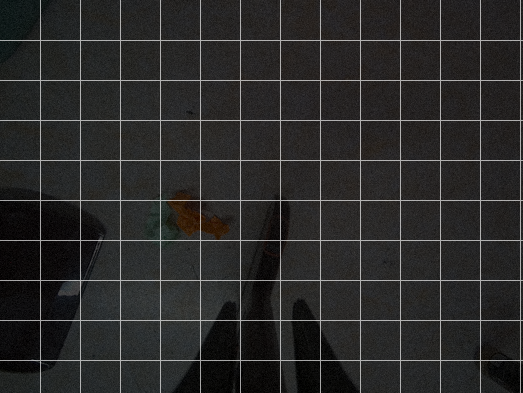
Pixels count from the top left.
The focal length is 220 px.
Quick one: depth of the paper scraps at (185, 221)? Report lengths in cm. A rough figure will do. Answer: About 26 cm
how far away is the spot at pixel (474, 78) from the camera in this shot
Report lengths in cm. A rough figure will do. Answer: About 32 cm
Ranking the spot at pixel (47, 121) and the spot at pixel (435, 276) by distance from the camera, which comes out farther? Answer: The spot at pixel (435, 276)
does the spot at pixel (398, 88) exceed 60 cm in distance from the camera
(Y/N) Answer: N
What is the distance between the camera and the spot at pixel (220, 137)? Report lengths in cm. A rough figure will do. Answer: About 28 cm
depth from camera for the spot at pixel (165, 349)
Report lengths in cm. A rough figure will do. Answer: About 28 cm
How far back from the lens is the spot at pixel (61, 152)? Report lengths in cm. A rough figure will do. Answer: About 26 cm
